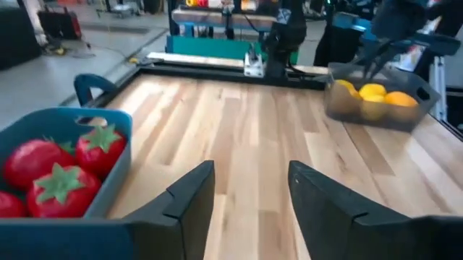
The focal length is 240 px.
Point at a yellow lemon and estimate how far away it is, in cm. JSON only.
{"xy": [373, 105], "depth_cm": 46.4}
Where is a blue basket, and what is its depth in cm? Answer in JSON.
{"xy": [52, 122], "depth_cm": 33.2}
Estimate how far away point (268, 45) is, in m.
0.578
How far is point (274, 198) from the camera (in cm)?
32.1
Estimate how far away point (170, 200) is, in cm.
6.6
